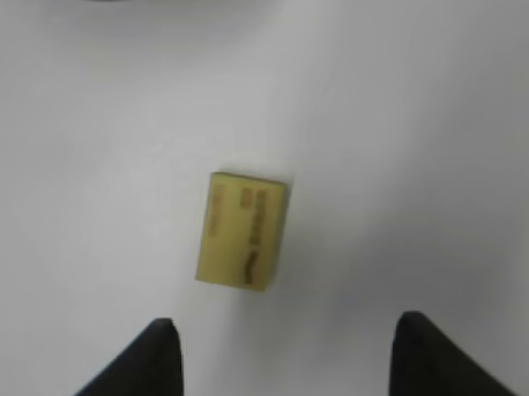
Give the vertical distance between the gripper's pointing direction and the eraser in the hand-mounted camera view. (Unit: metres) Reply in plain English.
According to the wrist camera, the eraser sits relative to the claw's center line at 0.018 m up.
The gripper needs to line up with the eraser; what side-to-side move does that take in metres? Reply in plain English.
Compared with the fingertips, the eraser sits off to the side by 0.010 m left.
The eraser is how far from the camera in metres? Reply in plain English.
Measured from the camera, the eraser is 0.153 m away.
